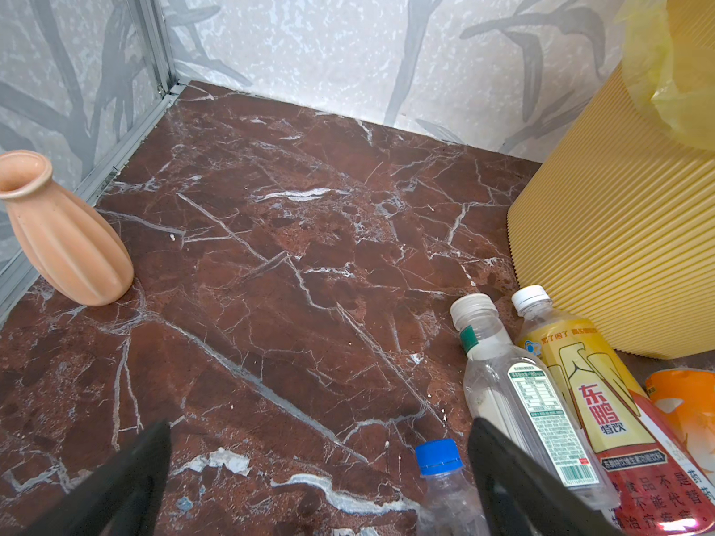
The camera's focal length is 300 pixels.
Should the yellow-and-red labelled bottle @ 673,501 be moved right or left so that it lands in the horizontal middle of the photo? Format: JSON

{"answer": "left"}

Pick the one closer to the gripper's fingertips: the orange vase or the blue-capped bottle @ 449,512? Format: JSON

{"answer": "blue-capped bottle"}

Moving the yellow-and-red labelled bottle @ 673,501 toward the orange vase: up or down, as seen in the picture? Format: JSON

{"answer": "up"}

